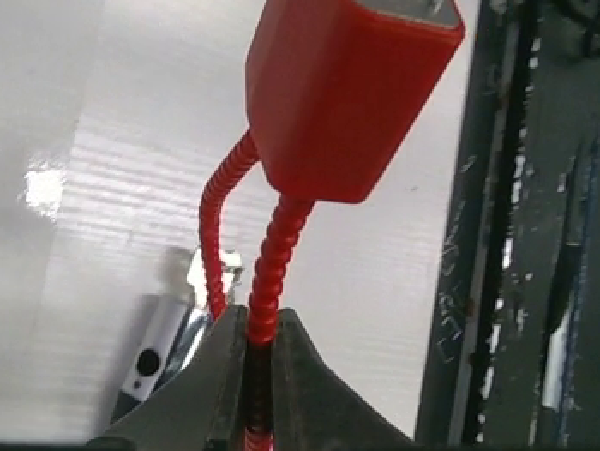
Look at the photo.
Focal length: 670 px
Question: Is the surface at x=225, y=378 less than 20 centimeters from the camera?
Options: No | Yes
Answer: Yes

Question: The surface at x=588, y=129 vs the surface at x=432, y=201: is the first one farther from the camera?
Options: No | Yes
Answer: Yes

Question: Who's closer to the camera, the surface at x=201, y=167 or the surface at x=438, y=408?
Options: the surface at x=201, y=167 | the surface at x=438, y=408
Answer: the surface at x=201, y=167

